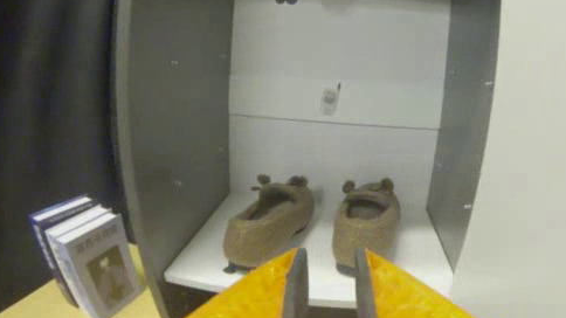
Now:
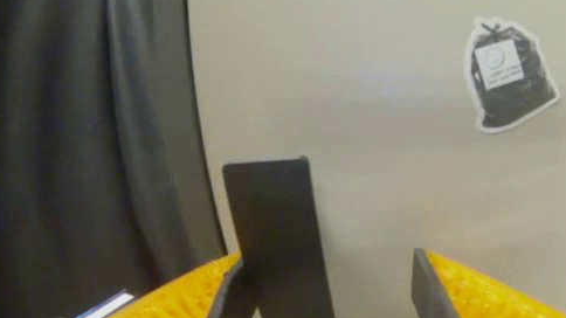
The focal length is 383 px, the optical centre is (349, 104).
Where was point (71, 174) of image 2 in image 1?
[63, 100]
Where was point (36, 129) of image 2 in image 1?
[41, 58]
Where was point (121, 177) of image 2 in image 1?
[105, 108]
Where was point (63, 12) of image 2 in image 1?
out of view
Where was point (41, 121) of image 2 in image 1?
[47, 52]
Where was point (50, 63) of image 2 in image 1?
[63, 5]
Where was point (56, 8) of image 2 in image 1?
out of view
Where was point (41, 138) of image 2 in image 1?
[44, 67]
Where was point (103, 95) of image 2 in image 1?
[103, 36]
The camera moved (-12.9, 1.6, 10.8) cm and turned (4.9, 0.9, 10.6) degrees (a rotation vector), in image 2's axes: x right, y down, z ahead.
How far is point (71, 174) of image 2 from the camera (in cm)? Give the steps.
Same point in image 1: (63, 100)
Lens distortion: too large to triangulate
Depth by eye ≈ 68.5 cm
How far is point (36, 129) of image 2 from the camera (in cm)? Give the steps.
Same point in image 1: (41, 58)
Lens distortion: too large to triangulate
Depth by eye ≈ 61.4 cm
